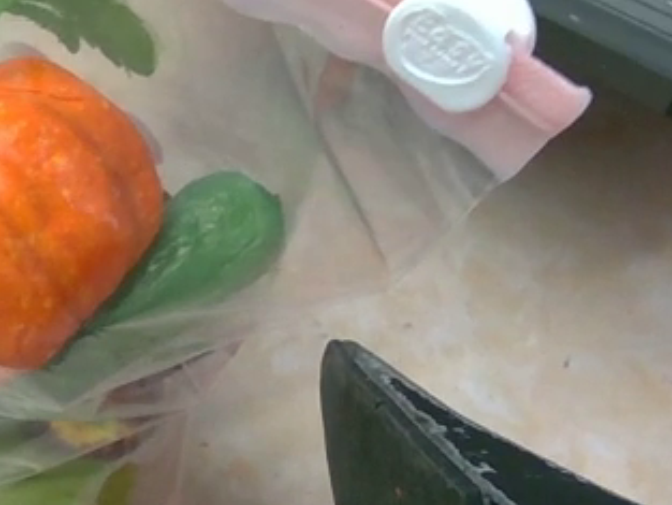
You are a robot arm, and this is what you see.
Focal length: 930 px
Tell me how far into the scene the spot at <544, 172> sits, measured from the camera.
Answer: Roughly 0.490 meters.
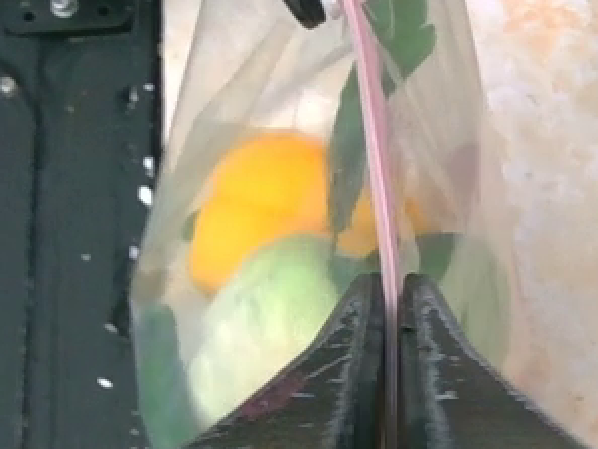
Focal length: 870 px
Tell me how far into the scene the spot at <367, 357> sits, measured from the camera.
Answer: Roughly 0.107 meters.
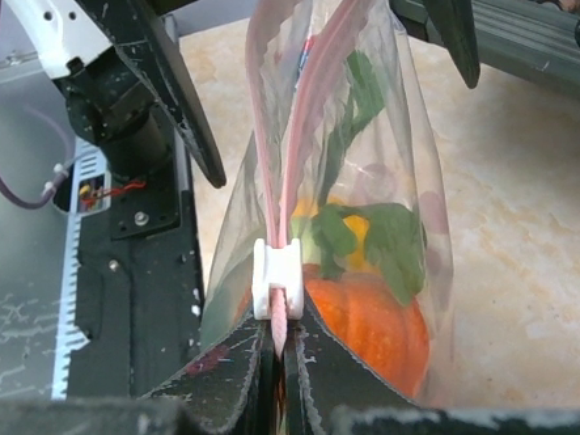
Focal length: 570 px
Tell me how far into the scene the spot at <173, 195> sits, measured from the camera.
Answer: Roughly 0.569 meters.
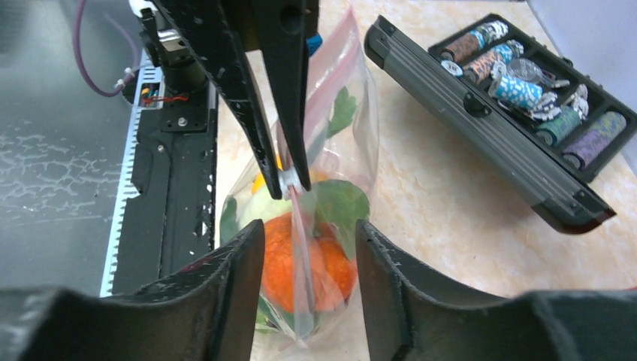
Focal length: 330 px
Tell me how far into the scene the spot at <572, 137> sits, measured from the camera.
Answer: Roughly 0.508 meters.
